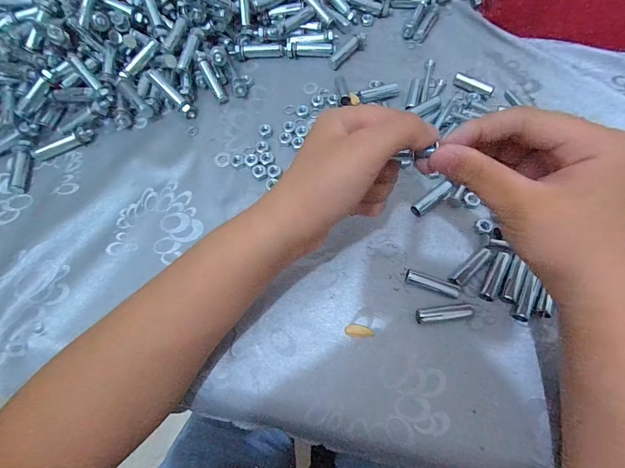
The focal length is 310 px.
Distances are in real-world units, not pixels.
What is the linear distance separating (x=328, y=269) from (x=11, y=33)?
38.0 centimetres

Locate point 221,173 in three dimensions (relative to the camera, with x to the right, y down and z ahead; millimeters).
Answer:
(-84, -56, 288)

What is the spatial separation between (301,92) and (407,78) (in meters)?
0.11

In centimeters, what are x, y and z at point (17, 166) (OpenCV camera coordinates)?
(-27.2, -6.2, 28.8)

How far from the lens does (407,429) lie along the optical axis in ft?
0.69

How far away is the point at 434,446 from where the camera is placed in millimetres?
209

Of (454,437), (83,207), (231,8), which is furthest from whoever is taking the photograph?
(231,8)

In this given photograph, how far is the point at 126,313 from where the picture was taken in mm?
184

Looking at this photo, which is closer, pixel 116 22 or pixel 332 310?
pixel 332 310

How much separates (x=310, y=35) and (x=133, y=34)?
182 millimetres

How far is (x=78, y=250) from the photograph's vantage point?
0.26m

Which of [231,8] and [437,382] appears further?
[231,8]

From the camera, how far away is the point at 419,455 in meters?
0.21

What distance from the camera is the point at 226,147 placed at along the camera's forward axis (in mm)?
298

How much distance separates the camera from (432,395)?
218 mm

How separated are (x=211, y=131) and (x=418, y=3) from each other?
0.28 m

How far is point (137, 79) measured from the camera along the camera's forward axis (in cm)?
31.7

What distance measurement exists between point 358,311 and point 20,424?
0.21 meters

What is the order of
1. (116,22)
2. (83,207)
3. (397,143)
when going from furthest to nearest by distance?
(116,22), (83,207), (397,143)

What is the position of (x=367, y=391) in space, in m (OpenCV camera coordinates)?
(0.039, 0.110, 0.219)

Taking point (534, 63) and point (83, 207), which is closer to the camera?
point (83, 207)

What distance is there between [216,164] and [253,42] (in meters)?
0.16

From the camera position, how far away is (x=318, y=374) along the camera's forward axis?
22.1 centimetres
